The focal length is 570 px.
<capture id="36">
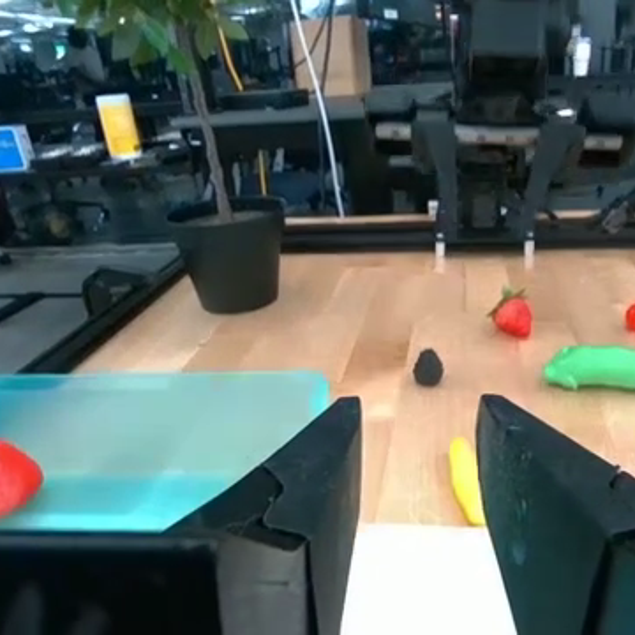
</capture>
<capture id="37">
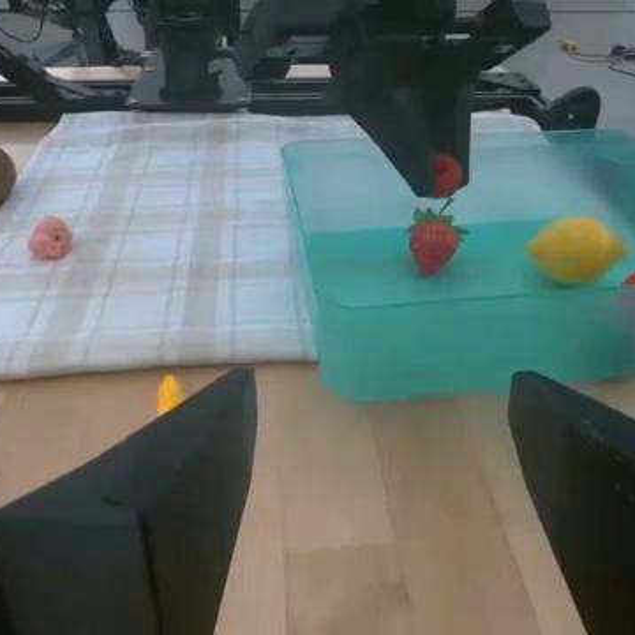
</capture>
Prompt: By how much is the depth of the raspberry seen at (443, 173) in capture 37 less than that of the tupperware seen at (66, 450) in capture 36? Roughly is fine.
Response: 2 inches

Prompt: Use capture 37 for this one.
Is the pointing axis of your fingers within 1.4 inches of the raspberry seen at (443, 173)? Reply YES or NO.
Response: NO

